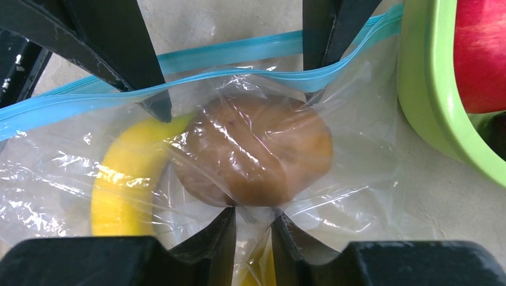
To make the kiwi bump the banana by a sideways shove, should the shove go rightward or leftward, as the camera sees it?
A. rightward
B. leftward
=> B
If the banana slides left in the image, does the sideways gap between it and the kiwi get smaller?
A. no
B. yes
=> A
